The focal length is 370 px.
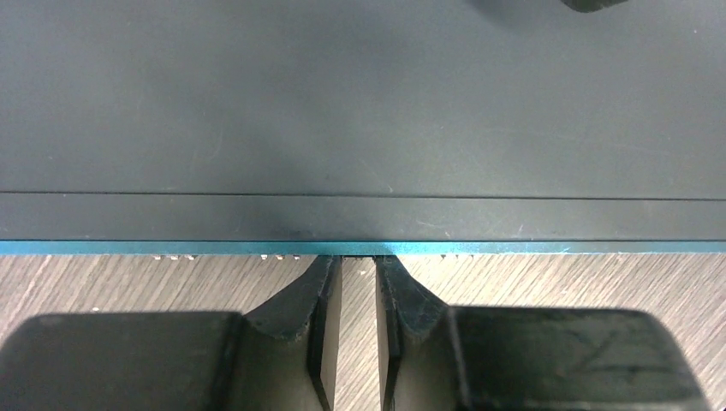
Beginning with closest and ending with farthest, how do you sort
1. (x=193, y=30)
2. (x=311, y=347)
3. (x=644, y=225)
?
(x=311, y=347) < (x=193, y=30) < (x=644, y=225)

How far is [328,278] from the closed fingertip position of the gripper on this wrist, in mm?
45

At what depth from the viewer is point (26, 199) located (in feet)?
0.379

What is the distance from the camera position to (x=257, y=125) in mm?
117

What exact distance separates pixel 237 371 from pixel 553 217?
12.1cm

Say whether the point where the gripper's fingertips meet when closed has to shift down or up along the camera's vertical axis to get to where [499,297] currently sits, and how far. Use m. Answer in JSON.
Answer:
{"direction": "down", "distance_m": 0.026}

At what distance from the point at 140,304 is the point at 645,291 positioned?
0.246 m

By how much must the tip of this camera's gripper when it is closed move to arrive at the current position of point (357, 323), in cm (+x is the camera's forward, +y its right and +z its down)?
(2.7, 0.0, 3.7)

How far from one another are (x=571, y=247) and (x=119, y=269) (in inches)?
7.33

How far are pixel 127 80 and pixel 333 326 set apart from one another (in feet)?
0.325

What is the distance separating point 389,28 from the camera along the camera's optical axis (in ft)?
0.377

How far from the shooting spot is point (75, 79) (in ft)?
0.363

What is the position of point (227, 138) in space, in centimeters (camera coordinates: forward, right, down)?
(11.7, -4.3, -2.2)

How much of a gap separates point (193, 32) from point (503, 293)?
0.168 m

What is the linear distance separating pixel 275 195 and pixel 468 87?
0.072 meters

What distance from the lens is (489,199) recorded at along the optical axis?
5.00 inches

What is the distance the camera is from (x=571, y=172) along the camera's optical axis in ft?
0.418

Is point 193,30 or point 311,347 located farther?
point 193,30

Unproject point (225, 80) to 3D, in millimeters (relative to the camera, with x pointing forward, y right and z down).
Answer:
(114, -42, -40)

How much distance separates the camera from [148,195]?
0.118 meters

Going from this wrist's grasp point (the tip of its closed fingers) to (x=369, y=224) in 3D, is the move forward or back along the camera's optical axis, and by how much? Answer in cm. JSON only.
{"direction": "back", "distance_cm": 2.4}

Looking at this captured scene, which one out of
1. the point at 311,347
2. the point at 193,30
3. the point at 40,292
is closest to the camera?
the point at 311,347

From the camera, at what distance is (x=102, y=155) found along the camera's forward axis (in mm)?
115

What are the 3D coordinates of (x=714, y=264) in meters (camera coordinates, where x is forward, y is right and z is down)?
(0.187, 0.180, 0.029)

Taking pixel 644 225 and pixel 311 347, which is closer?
pixel 311 347

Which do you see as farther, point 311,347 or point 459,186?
point 459,186

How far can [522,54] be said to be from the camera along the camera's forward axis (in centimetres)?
11.9
